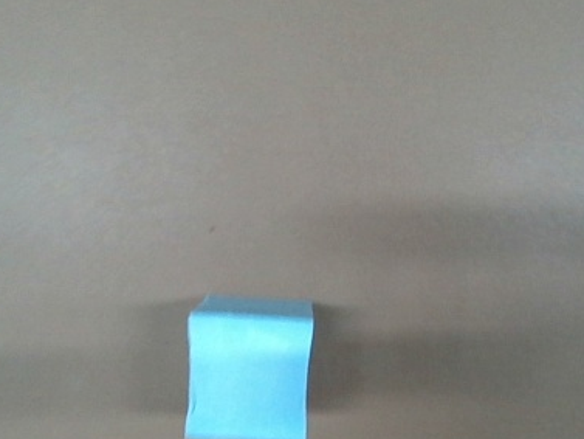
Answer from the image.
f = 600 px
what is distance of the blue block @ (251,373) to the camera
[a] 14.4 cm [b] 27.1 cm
b
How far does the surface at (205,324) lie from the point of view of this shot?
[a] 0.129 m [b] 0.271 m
b
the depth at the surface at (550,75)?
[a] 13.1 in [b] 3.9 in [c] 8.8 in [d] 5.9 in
a
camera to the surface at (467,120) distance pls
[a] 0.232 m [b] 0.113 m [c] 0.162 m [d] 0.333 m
d
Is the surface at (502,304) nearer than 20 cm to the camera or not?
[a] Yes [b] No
b
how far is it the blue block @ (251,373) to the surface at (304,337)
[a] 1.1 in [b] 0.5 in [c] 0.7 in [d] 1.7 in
a
